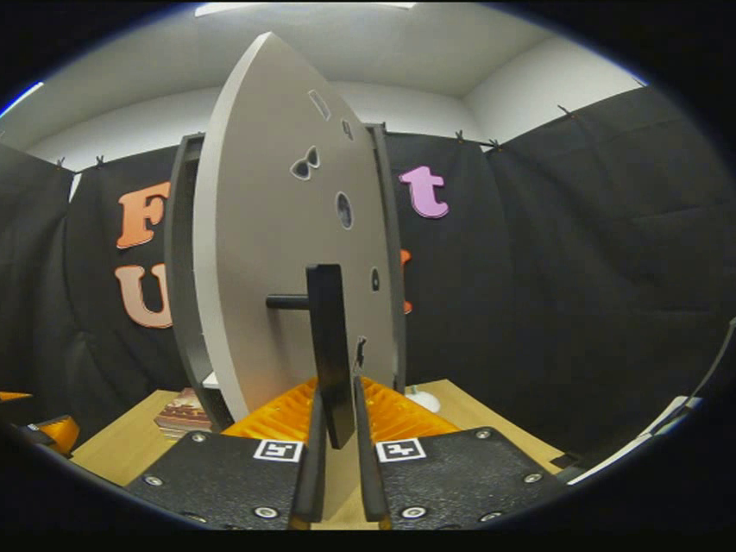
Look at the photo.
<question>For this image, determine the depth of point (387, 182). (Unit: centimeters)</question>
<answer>45.1 cm</answer>
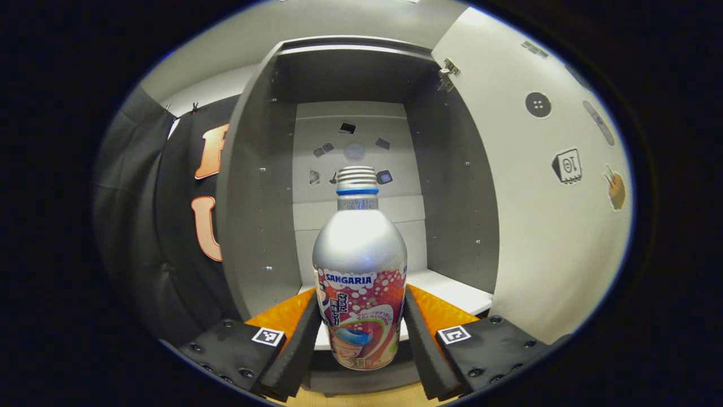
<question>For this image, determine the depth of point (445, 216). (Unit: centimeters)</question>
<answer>40.2 cm</answer>
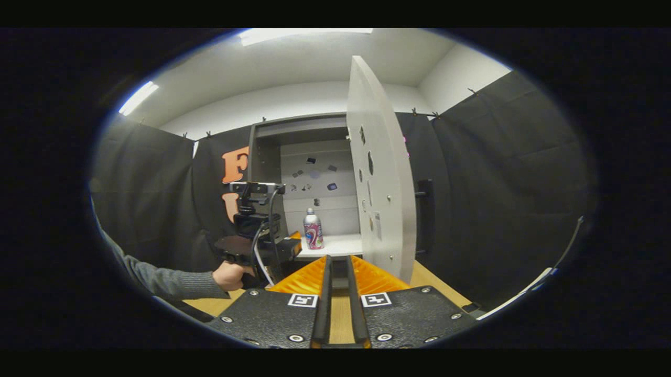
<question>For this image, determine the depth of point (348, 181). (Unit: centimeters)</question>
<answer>81.5 cm</answer>
